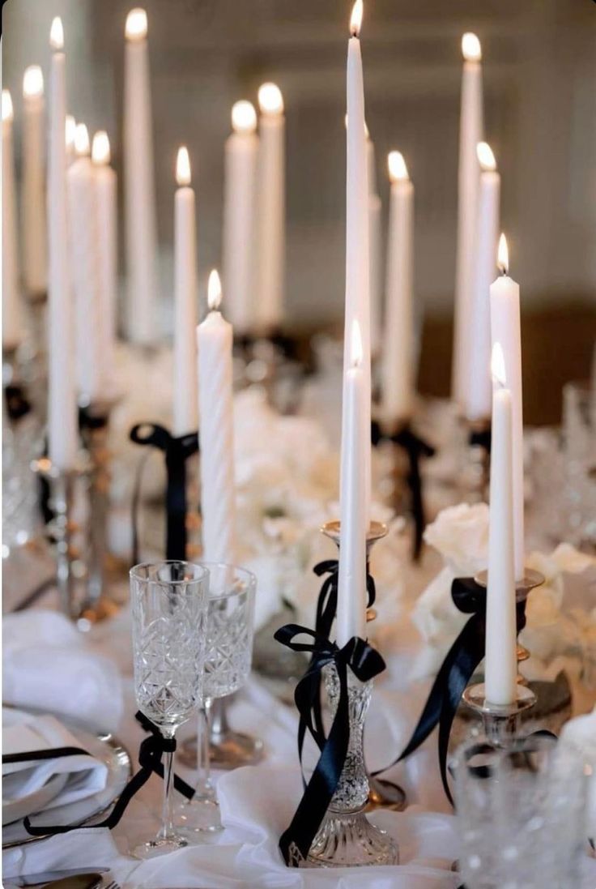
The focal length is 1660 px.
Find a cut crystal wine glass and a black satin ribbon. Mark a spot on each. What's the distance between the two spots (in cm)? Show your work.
Cut crystal wine glass: pixel (168, 662), depth ≈ 111.1 cm
Black satin ribbon: pixel (337, 732), depth ≈ 107.4 cm
Gap across the image ≈ 11.9 cm
Depth gap = 111.1 − 107.4 = 3.7 cm
Distance = √(gap across the image² + depth gap²) = √(11.9² + 3.7²) = 12.5 cm
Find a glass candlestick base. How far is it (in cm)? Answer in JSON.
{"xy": [351, 796], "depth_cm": 109.9}
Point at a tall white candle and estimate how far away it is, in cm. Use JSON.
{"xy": [61, 271], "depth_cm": 154.8}
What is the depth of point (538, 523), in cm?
175.7
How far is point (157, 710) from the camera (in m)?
1.123
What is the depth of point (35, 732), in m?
1.263
